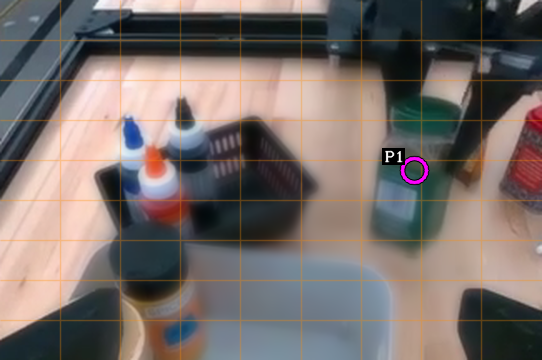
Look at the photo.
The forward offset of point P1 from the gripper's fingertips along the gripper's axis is 26.0 cm.
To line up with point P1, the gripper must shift right.
